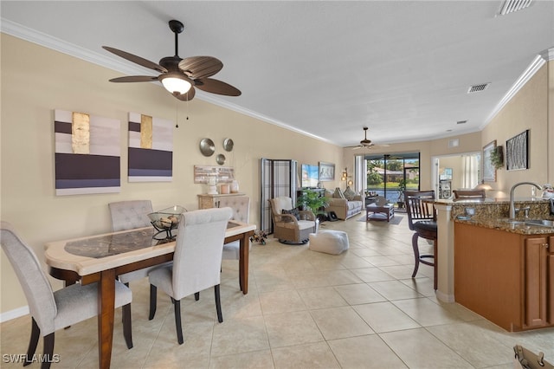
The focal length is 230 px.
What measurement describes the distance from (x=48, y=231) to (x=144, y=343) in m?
1.64

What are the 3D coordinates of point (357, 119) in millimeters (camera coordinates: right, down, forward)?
(1962, -1602, 5570)

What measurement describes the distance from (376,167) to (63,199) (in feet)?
34.5

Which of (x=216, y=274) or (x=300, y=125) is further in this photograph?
(x=300, y=125)

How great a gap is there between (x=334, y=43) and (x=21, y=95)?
3.20 meters

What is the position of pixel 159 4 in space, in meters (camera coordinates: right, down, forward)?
(-0.98, -1.50, 1.89)

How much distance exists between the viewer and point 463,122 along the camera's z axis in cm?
596

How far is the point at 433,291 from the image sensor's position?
8.68ft

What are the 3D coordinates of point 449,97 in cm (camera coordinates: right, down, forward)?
(311, -157, 409)

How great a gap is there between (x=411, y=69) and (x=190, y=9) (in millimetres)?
2762

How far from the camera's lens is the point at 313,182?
24.7 feet

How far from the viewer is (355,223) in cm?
677

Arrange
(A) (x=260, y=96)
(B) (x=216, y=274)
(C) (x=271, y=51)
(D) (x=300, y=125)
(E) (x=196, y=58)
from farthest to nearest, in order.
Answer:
(D) (x=300, y=125), (A) (x=260, y=96), (C) (x=271, y=51), (B) (x=216, y=274), (E) (x=196, y=58)

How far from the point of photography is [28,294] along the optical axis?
1.42 m

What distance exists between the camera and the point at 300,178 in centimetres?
688

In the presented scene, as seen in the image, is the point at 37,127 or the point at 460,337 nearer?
the point at 460,337

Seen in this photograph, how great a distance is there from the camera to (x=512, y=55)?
8.86ft

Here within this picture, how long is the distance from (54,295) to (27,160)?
1.50 m

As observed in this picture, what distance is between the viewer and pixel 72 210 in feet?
8.33

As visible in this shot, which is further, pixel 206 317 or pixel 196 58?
pixel 206 317

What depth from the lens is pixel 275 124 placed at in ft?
18.9

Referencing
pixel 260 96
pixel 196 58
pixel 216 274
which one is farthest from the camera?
pixel 260 96

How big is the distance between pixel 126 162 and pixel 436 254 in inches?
158
